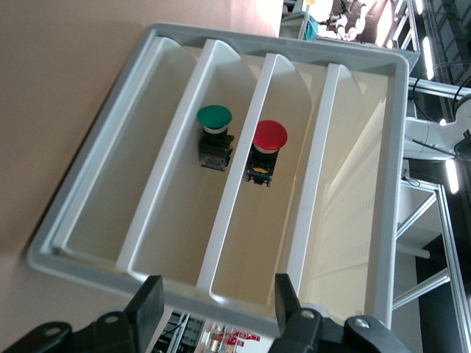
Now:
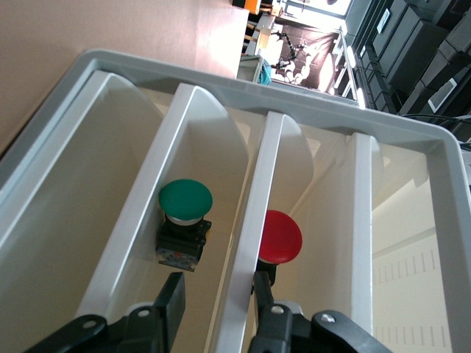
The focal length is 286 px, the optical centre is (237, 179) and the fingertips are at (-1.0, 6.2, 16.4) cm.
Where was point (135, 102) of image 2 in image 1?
[180, 56]
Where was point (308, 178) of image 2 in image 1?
[308, 106]
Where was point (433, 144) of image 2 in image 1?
[390, 67]
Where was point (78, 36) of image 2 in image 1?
[144, 14]
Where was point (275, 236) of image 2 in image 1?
[270, 135]
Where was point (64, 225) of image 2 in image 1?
[141, 140]
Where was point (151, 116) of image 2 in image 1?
[191, 65]
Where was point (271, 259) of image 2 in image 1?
[267, 148]
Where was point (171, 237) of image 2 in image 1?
[207, 144]
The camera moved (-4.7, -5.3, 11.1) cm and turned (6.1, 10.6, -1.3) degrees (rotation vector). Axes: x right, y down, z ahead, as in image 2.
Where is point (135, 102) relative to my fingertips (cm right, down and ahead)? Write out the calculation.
Match in image 1: (180, 56)
Lens distortion: small
Without the rotation = (180, 56) rotated by (-6.1, -10.6, 1.3) degrees = (128, 83)
Shift in y = 83 − 102 = -19 px
Pixels from centre = 83 − 179 = -96 px
Depth = (focal length × move down − pixels from centre × move ahead) ÷ shift = (286 × (-5.3) − (-96) × 11.1) ÷ (-19) = (-1515.8 − (-1065.6)) ÷ (-19) = -450.2 ÷ (-19) = 23.7 cm
Right of the camera = (x − centre x) × depth ÷ focal length = (135 − 237) × 23.7 ÷ 286 = -8.5 cm
Down from the camera = (y − centre y) × depth ÷ focal length = (102 − 179) × 23.7 ÷ 286 = -6.4 cm
From the fingertips = (right, down, depth) − fingertips = (-8.5, -6.4, 23.7) − (-1.0, 6.2, 16.4) = (-7.5, -12.6, 7.3) cm
Between the fingers? no
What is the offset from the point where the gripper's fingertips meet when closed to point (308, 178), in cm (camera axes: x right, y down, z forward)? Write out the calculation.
Match in image 1: (308, 106)
Lens distortion: small
Without the rotation = (308, 106) rotated by (-6.1, -10.6, 1.3) degrees = (254, 140)
Shift in x = 254 − 308 = -54 px
Pixels from centre = 254 − 237 = 17 px
Depth = (focal length × move right − pixels from centre × move ahead) ÷ shift = (286 × (-4.7) − 17 × 11.1) ÷ (-54) = (-1344.2 − 188.7) ÷ (-54) = -1532.9 ÷ (-54) = 28.4 cm
Right of the camera = (x − centre x) × depth ÷ focal length = (308 − 237) × 28.4 ÷ 286 = 7.1 cm
Down from the camera = (y − centre y) × depth ÷ focal length = (178 − 179) × 28.4 ÷ 286 = -0.1 cm
From the fingertips = (right, down, depth) − fingertips = (7.1, -0.1, 28.4) − (-1.0, 6.2, 16.4) = (8.1, -6.3, 12.0) cm
Between the fingers? no
